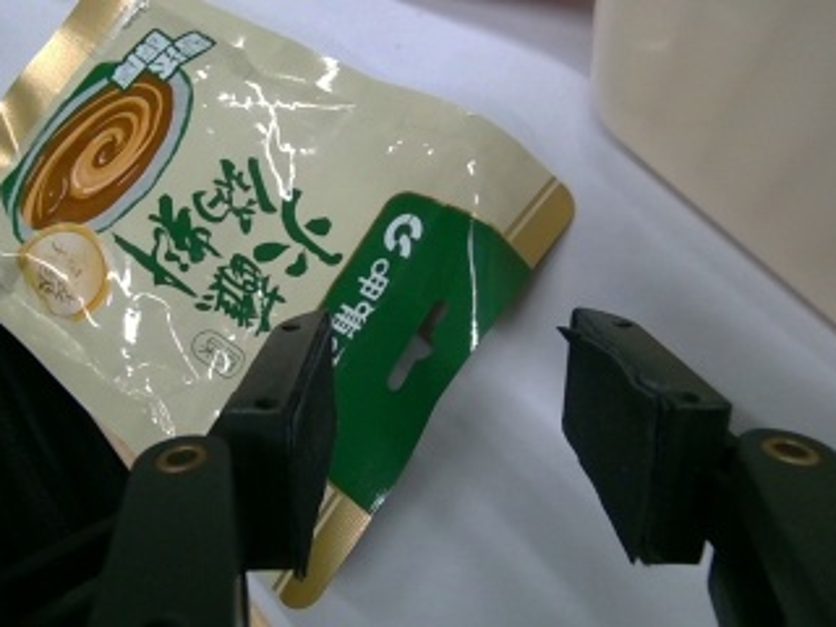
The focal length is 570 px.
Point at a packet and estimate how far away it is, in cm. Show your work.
Pixel: (207, 189)
Opposite edges: (98, 422), (376, 82)
Size in pixels = √((376 - 98)² + (422 - 82)²) = 439 px
Real size ≈ 13.0 cm
Distance from the camera = focal length × real size / size in pixels = 570 × 13.0 / 439 = 16.9 cm
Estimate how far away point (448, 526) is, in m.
0.14
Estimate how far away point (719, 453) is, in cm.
6.9
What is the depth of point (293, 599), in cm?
11.6
